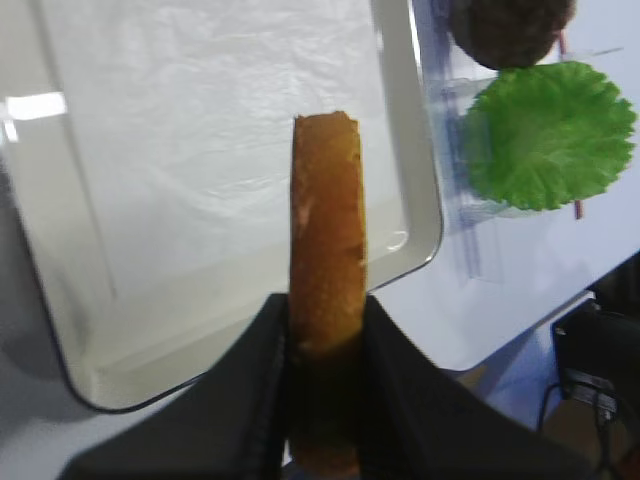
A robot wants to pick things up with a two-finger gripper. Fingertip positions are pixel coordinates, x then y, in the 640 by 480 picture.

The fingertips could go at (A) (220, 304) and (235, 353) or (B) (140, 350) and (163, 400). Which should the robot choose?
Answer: B

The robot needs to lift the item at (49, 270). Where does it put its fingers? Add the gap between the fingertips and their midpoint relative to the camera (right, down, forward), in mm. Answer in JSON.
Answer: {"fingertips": [[85, 416], [127, 351]], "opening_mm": 36, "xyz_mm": [-111, 86, 255]}

